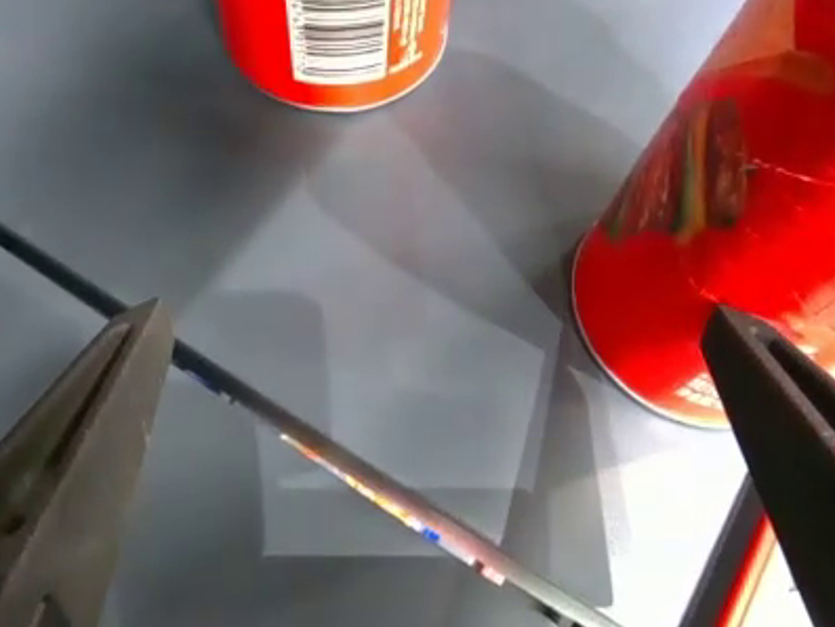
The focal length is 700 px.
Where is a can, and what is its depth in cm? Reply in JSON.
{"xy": [333, 28], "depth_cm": 17.1}
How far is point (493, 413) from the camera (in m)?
0.167
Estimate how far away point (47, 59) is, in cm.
20.4
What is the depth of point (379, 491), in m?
0.160
